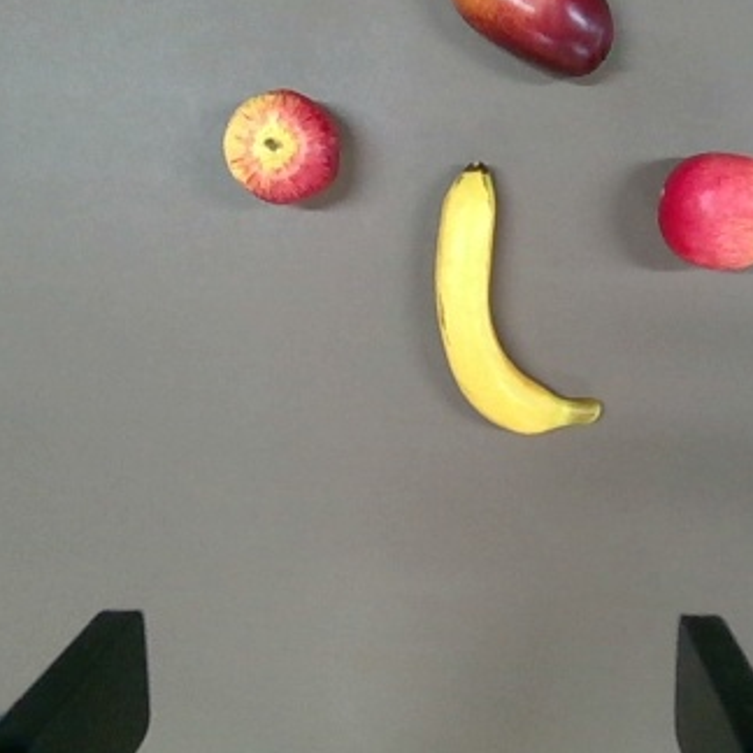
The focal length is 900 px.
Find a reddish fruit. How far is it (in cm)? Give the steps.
Position in the image: (721, 212)
Edge pixels: (729, 154), (729, 268)
Size in the image = 268 − 154 = 114 px
True size ≈ 7.0 cm
Depth = focal length × true size ÷ size in the image = 900 × 7.0 ÷ 114 = 55.3 cm
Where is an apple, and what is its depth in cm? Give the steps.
Position in the image: (282, 142)
Edge pixels: (264, 93), (299, 199)
Size in the image = √((299 − 264)² + (199 − 93)²) = 112 px
True size ≈ 6.8 cm
Depth = focal length × true size ÷ size in the image = 900 × 6.8 ÷ 112 = 54.6 cm
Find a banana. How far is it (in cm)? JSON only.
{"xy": [498, 391], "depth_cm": 59.9}
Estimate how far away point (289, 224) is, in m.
0.624
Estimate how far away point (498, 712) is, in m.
0.671
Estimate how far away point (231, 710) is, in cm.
67.6
